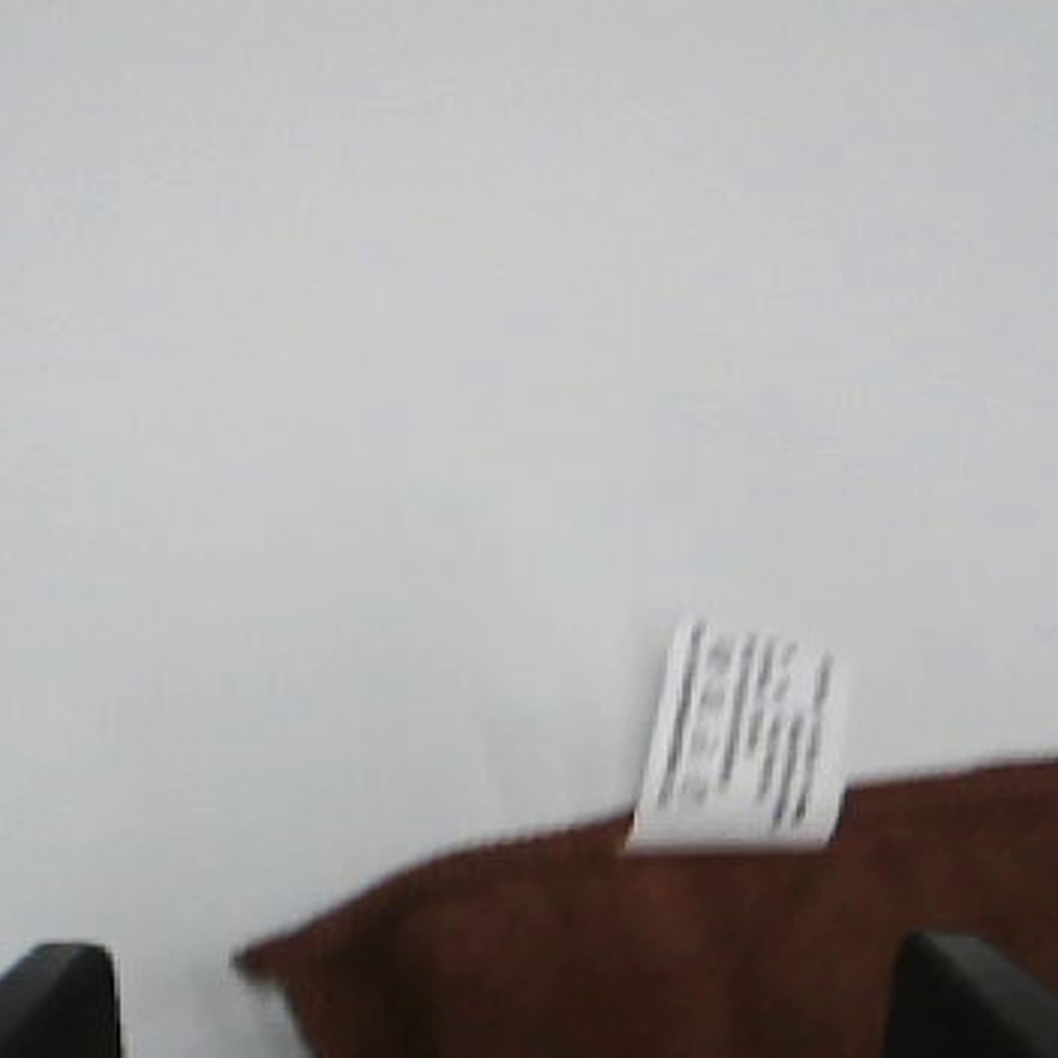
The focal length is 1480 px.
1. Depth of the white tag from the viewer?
20.2 centimetres.
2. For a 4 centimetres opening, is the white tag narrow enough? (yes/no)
Yes.
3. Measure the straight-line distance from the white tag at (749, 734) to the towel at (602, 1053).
4.7 centimetres.
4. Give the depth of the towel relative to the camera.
18.8 centimetres.
